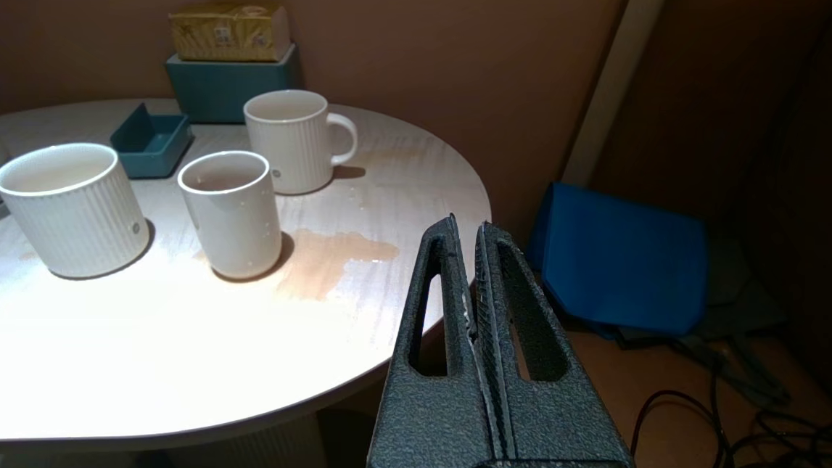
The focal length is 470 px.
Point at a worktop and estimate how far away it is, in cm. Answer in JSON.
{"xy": [188, 338], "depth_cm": 38.4}
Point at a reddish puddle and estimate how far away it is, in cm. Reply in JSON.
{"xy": [328, 260], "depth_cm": 47.1}
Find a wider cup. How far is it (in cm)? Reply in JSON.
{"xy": [72, 208], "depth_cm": 39.2}
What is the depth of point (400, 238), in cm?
50.3
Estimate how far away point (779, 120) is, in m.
0.758
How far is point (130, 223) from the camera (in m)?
0.444
